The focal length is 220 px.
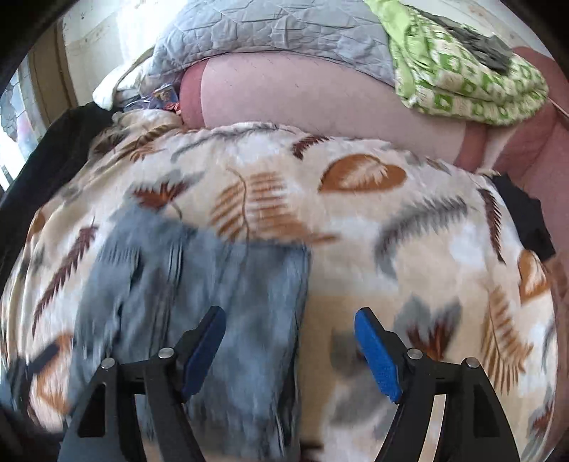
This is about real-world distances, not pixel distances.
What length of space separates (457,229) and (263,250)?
0.906 ft

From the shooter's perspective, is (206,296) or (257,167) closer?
(206,296)

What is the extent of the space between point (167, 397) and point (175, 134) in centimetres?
53.9

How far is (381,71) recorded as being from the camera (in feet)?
0.923

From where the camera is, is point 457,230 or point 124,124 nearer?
point 457,230

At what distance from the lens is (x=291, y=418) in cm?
12.1

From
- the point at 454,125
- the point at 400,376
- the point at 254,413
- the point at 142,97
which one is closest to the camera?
the point at 400,376

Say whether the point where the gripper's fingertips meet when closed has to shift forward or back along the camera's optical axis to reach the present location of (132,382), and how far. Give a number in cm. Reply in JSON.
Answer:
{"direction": "back", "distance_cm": 7.5}

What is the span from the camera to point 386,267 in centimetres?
21.8

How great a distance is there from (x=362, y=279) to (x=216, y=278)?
14.0 centimetres

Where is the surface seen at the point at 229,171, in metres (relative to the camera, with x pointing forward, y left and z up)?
(0.305, 0.087, 0.116)

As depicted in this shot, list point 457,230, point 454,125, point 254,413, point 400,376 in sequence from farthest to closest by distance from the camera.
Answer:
point 454,125 > point 457,230 > point 254,413 > point 400,376

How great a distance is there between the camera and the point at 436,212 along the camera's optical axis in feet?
0.871

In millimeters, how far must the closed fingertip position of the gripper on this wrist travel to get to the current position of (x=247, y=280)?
48

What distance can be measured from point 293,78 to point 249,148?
19.0 centimetres

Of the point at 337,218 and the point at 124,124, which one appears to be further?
the point at 124,124

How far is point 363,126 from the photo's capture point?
38.3 centimetres

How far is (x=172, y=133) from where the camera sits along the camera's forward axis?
16.40 inches

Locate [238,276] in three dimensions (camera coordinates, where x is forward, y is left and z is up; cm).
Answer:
(16.4, 3.7, -2.1)

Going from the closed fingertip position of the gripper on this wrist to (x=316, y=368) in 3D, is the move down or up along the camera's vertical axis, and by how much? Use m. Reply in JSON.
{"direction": "down", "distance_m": 0.064}

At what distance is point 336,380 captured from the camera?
158 mm

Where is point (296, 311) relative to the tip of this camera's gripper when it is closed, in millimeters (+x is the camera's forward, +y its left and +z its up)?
(28, -5, -9)

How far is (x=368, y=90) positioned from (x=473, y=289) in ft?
1.285

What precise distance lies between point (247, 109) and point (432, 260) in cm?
45.2

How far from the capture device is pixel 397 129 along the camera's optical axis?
14.37 inches

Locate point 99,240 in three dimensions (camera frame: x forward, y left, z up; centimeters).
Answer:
(23.1, 27.4, 1.3)

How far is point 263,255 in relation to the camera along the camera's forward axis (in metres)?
0.175
